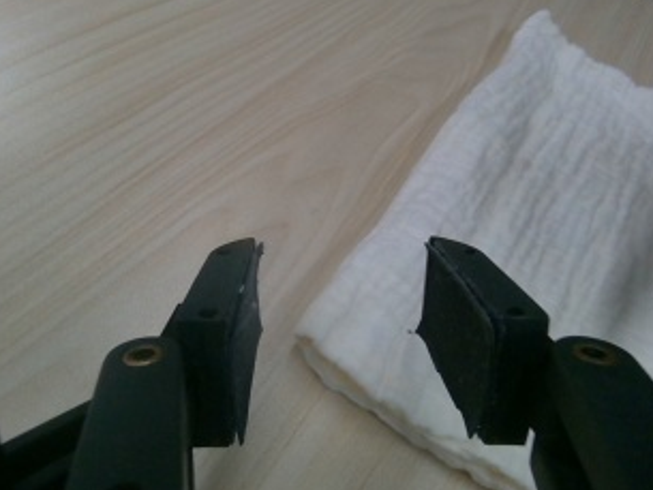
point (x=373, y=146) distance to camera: 22.1 centimetres.
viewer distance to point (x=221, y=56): 22.6 centimetres.
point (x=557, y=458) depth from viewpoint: 6.9 centimetres.
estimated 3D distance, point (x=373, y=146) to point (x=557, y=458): 17.1 centimetres.
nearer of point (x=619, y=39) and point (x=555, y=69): Point (x=555, y=69).
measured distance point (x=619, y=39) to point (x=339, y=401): 36.1 centimetres.
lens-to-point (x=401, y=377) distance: 15.1 centimetres.
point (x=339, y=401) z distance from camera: 15.1 centimetres.
